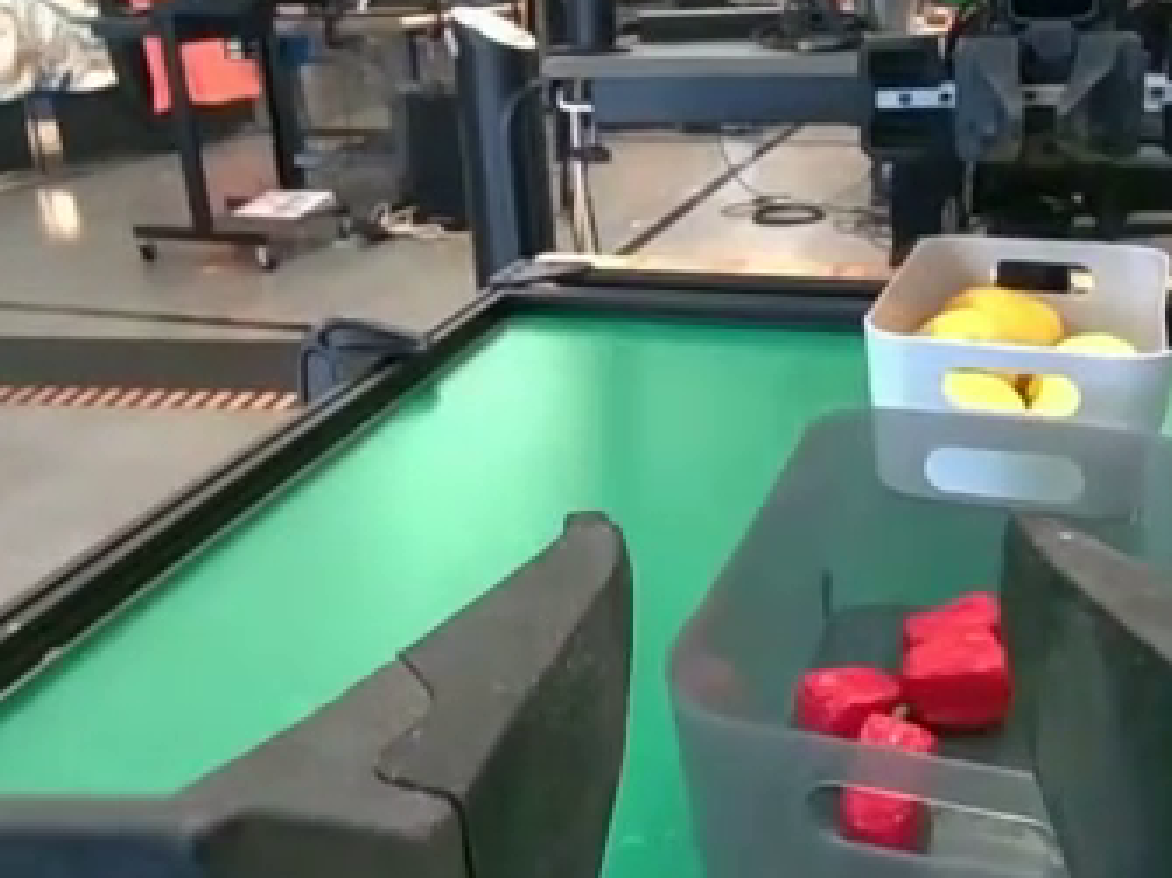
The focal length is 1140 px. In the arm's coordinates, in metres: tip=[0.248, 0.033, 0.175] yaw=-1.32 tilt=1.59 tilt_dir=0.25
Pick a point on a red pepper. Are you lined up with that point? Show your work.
Red pepper: at (841, 690)
Going straight down, the gripper lands: below the image
Error right in the image ≈ 0.026 m
Error up in the image ≈ 0.207 m
Image right, in the arm's axes = (cos(yaw), sin(yaw)) = (cos(-1.32), sin(-1.32)) = (0.248, -0.969)
Image up, in the arm's axes = (-sin(yaw), cos(yaw)) = (0.969, 0.248)
Move = error right × image right + error up × image up = 0.026 × (0.248, -0.969) + 0.207 × (0.969, 0.248) = (0.207, 0.026) m
Goal = tip + move = (0.248, 0.033) + (0.207, 0.026) = (0.455, 0.059) m
Length of the move = √(0.207² + 0.026²) = 0.209 m
Lined up (within 0.02 m)? 0.209 ≥ 0.02, so no
